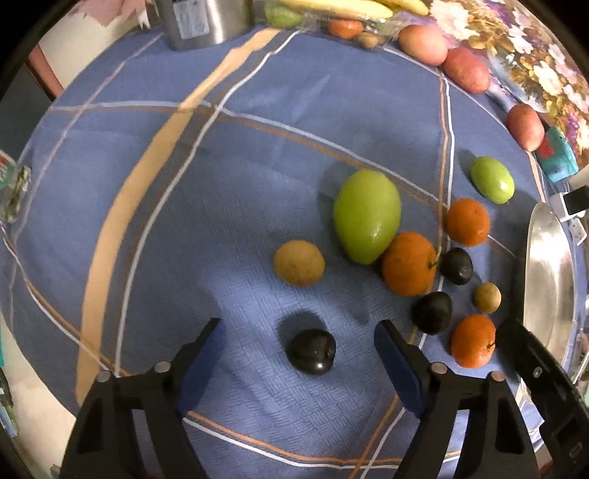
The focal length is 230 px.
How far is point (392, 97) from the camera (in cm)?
16.1
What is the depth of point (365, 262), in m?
0.12
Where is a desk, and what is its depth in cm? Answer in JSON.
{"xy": [184, 220], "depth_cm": 12.8}
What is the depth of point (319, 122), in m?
0.15
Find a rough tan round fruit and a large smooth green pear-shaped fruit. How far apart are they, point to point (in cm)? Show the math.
Rough tan round fruit: pixel (298, 262), depth ≈ 11.0 cm
Large smooth green pear-shaped fruit: pixel (366, 214), depth ≈ 10.8 cm
Offset across the image ≈ 4.2 cm
Depth offset = 11.0 − 10.8 = 0.2 cm
Distance = √(offset across the image² + depth offset²) = √(4.2² + 0.2²) = 4.2 cm
